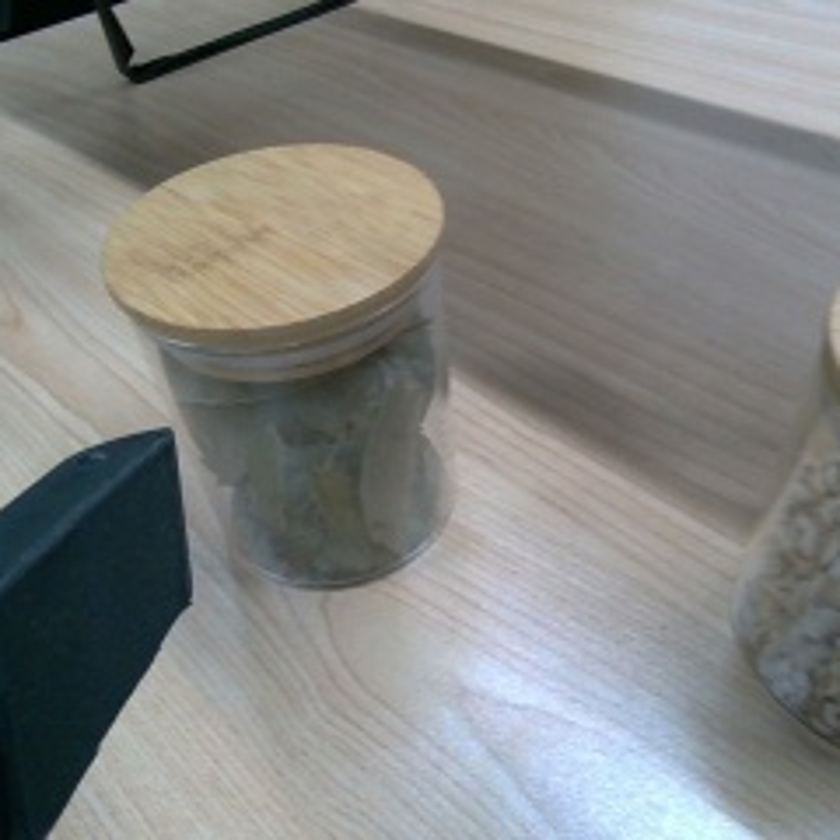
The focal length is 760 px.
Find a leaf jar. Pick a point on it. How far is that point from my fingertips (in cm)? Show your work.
Where the fingertips would meet: at (517, 463), depth ≈ 11.2 cm
Leaf jar: at (302, 376), depth ≈ 14.0 cm
Forward = object depth - fingertip depth = 14.0 - 11.2 = 2.8 cm
Right of the fingertips ≈ -3.7 cm
Down from the fingertips ≈ -1.4 cm
Straight-line distance = √(forward² + right² + down²) = √(2.8² + (-3.7)² + (-1.4)²) = 4.8 cm
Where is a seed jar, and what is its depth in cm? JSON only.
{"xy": [831, 596], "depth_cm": 13.7}
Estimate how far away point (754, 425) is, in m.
0.220
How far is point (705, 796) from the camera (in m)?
0.151
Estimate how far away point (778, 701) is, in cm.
16.3
